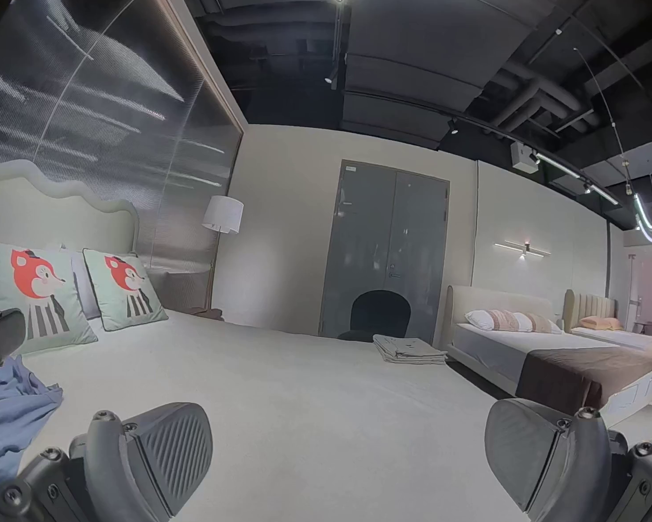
I'd like the distance from the camera to the spot at pixel x=479, y=303. A rough figure will do.

Roughly 2.6 metres.

Which one is more in the foreground, the spot at pixel x=496, y=329 or the spot at pixel x=324, y=67?

It's the spot at pixel x=496, y=329.

Depth comparison between the spot at pixel x=304, y=196 and the spot at pixel x=187, y=152: which is farther?

It's the spot at pixel x=304, y=196.

How far off is the spot at pixel x=457, y=218 from whoever took this picture? A rough figure will do.

Roughly 3.0 metres.

How far is the spot at pixel x=283, y=87 from me, looking through this camera? A rough figure will do.

3.2 metres from the camera.

